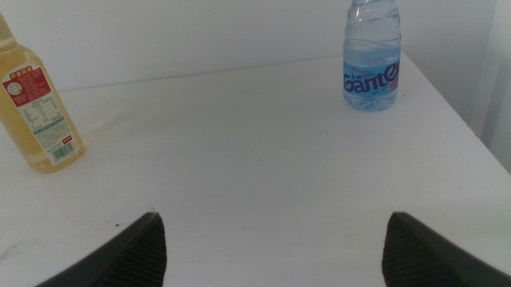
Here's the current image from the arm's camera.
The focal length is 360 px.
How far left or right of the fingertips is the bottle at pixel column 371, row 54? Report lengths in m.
right: 0.126
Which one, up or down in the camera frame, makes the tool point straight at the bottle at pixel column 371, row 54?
up
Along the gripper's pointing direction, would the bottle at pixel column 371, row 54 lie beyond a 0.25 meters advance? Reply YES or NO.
YES.
